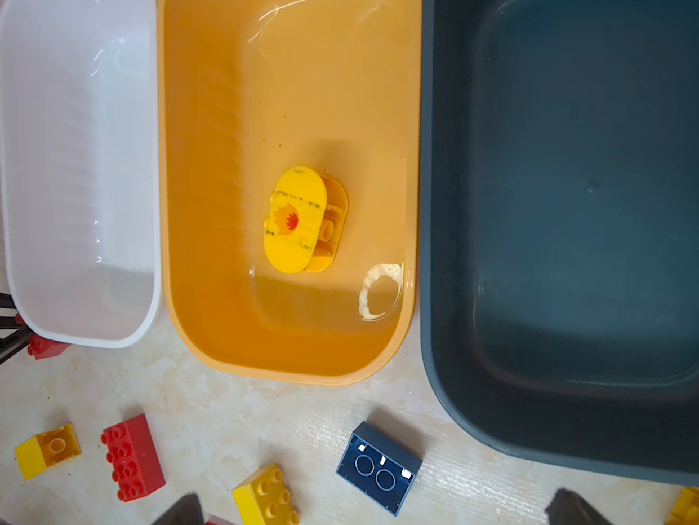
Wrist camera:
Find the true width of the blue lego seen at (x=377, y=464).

1.9 inches

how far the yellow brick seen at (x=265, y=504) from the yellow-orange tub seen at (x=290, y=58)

11.8 inches

